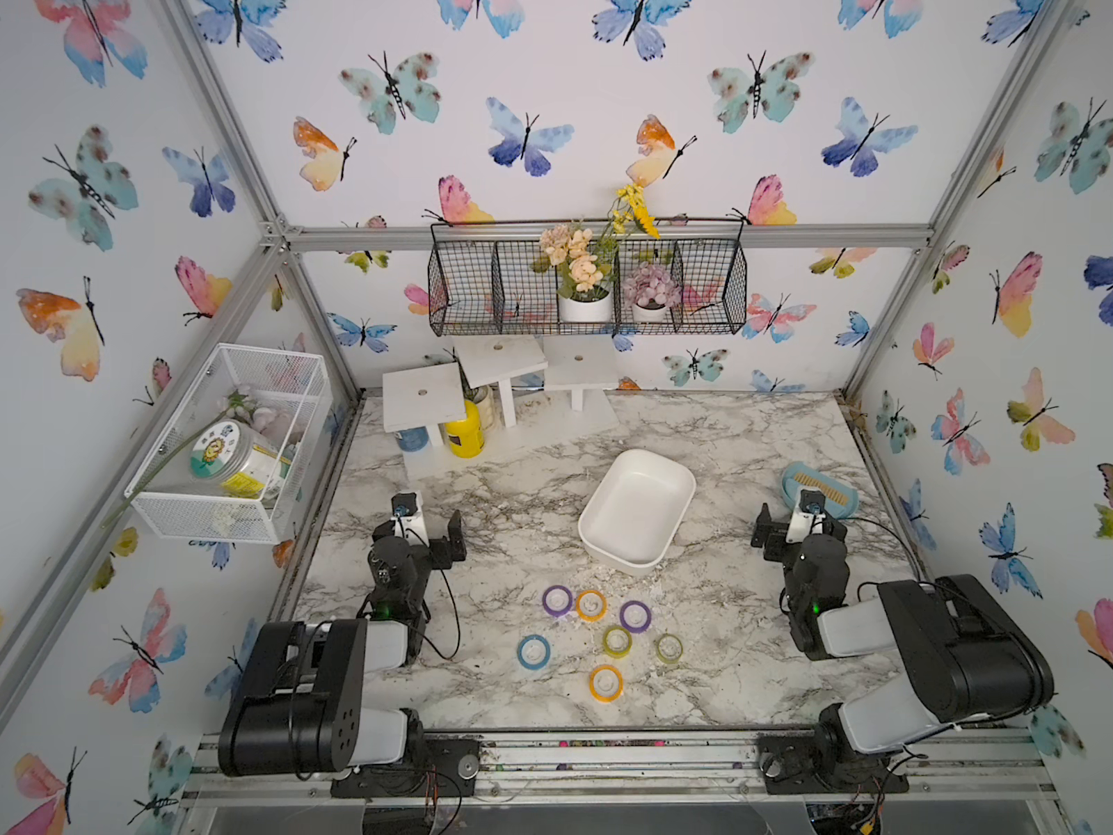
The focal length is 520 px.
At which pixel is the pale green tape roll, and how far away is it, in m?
(669, 646), 0.864 m
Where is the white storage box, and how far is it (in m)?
(636, 514), 1.022 m
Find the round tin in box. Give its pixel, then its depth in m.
(225, 449), 0.642 m
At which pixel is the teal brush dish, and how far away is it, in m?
(840, 499), 1.039 m
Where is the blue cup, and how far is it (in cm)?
(415, 439), 107.7 cm
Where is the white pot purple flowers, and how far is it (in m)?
(652, 289), 0.889 m
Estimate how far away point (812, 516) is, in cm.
77.7
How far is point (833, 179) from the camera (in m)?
0.896
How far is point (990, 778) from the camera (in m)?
0.748
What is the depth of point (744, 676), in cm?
84.2
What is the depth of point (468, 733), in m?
0.782
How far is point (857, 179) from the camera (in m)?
0.897
